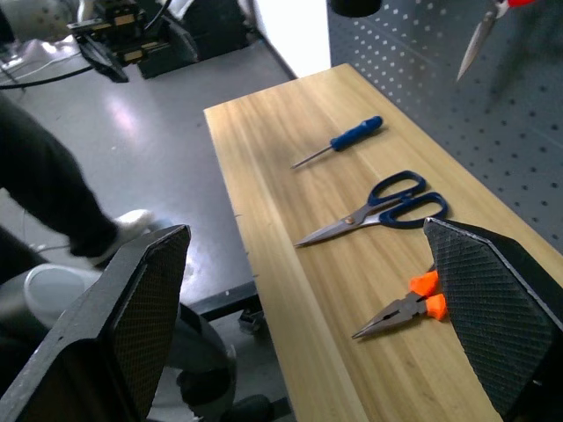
- Is the point at (217, 367) or the point at (516, 147) the nearer one?
- The point at (516, 147) is in front.
- I'd like the distance from the camera to the point at (99, 66). No need to be exact.
- 36 cm.
- Would the point at (391, 45) be more than 110 cm from the camera in this shot?
- No.
- How far back from the lens is the point at (364, 192)? No need to be exact.
- Approximately 44 cm.
- please estimate depth for the point at (544, 221)
No need to be exact.
- Somewhere near 34 cm.
- What's the straight distance from the point at (99, 66) over to the point at (544, 221)? No need to be exact.
- roughly 48 cm
- Depth estimate for the point at (511, 182), please. No need to be exact.
- About 36 cm.
- I'd like to know the distance between the point at (511, 182) and the point at (391, 45). No need to be exact.
- roughly 26 cm
